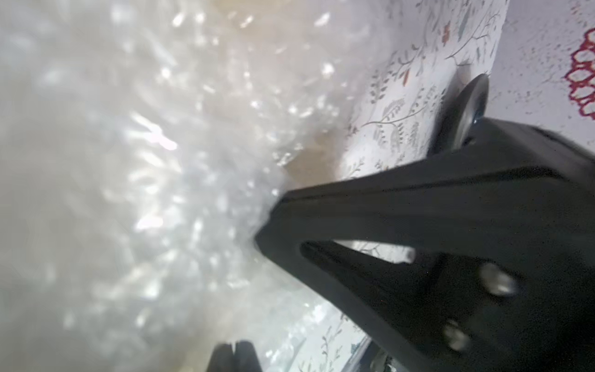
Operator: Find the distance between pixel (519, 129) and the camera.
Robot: ~11.0cm
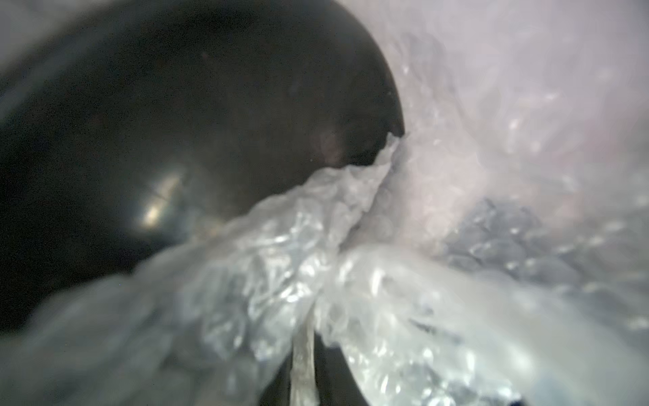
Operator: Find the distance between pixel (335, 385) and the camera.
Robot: ~5.7cm
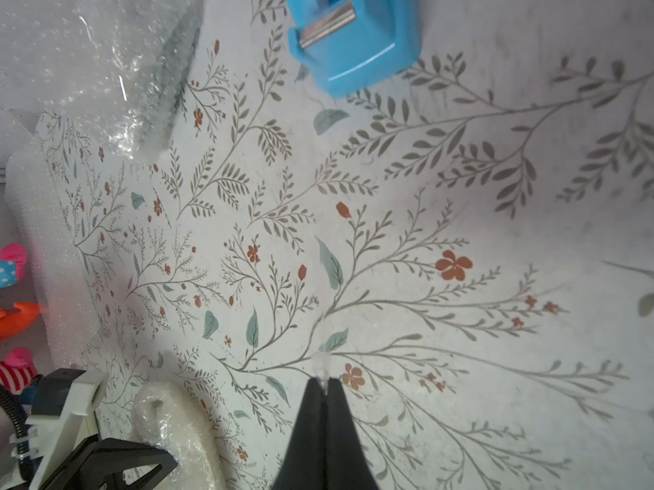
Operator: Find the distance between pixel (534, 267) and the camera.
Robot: ~11.4cm
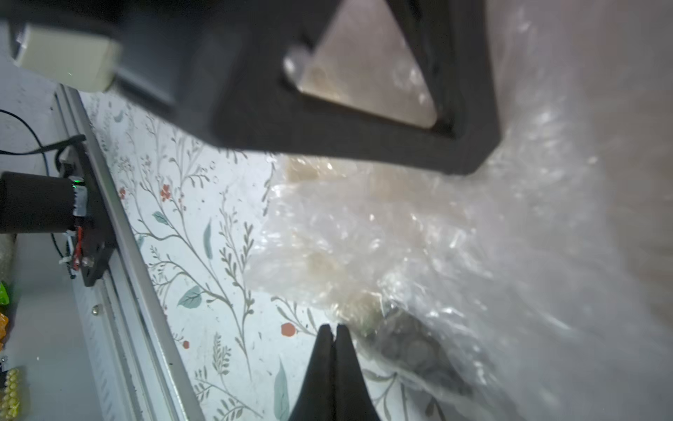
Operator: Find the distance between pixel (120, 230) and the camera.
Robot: ~24.8cm
